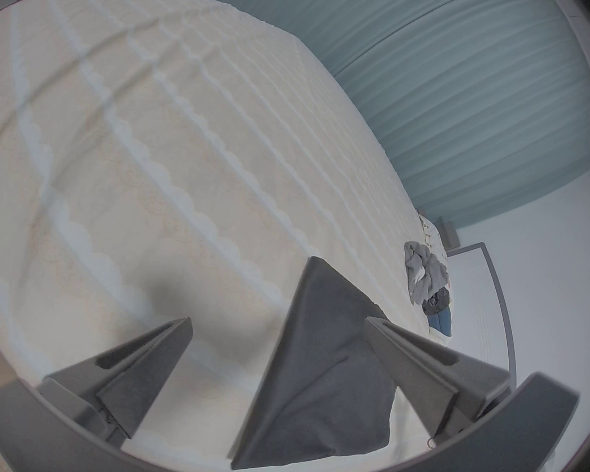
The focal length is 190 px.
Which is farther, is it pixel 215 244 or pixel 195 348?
pixel 215 244

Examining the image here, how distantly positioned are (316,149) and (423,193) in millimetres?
1594

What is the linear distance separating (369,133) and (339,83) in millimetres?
624

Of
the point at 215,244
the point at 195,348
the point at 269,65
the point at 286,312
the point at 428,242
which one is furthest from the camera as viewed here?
the point at 428,242

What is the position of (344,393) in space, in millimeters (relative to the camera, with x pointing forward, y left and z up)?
(177, -61, -182)

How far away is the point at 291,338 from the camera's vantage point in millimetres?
155

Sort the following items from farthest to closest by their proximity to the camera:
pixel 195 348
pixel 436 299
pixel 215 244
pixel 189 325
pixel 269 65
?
pixel 436 299 > pixel 269 65 > pixel 215 244 > pixel 195 348 > pixel 189 325

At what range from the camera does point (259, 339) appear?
146mm

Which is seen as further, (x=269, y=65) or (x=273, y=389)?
(x=269, y=65)

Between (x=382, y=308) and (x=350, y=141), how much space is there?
1.529ft

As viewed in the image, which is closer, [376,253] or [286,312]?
[286,312]

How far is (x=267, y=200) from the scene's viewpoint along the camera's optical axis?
7.95 inches

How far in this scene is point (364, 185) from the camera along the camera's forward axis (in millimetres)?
470

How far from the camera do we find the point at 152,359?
2.00 inches

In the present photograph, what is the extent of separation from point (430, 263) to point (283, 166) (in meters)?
0.612

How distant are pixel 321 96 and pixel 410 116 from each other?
1.089 meters

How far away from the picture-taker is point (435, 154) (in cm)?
122.0

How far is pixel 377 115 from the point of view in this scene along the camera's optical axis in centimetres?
121.8

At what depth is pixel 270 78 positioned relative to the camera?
12.07 inches

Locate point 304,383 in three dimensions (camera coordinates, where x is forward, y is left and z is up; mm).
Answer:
(146, -12, -135)

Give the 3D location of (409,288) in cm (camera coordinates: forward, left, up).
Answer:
(51.7, -34.8, -15.8)

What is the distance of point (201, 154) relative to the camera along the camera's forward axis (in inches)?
6.13

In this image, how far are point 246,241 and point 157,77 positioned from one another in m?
0.211
